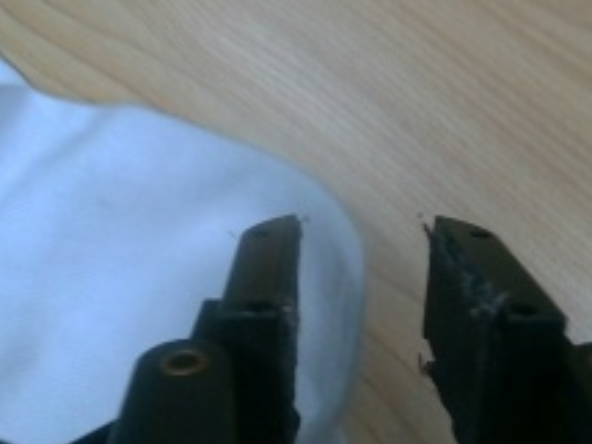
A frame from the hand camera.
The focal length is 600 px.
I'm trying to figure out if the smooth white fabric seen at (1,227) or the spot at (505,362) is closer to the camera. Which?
The spot at (505,362).
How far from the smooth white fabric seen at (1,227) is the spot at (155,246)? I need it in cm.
4 cm.
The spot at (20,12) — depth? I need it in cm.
16 cm.
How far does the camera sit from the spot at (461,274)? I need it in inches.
3 in.
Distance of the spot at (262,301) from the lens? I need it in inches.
3 in.
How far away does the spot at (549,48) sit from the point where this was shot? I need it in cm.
16 cm.
